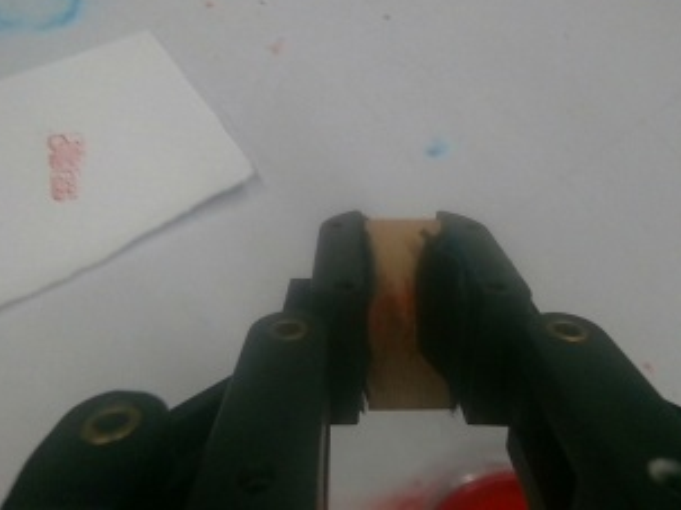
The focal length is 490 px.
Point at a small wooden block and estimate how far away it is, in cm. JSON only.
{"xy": [398, 308], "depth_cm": 9.7}
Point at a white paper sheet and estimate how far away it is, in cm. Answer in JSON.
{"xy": [16, 219], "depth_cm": 18.2}
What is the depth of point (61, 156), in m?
0.20
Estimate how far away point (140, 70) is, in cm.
22.2
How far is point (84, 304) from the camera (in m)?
0.17
